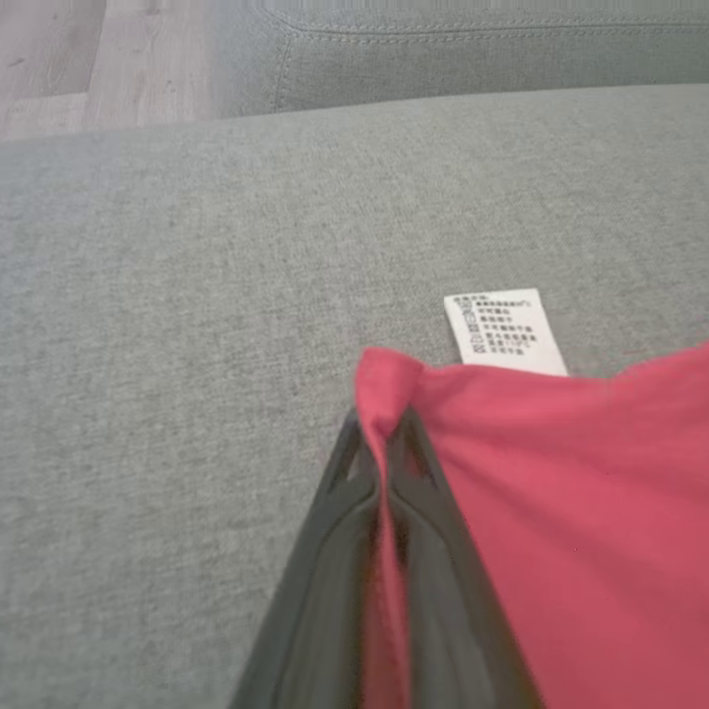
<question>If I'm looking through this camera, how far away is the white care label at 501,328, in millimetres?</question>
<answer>121 mm</answer>
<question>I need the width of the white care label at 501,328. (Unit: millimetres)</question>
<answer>24 mm</answer>
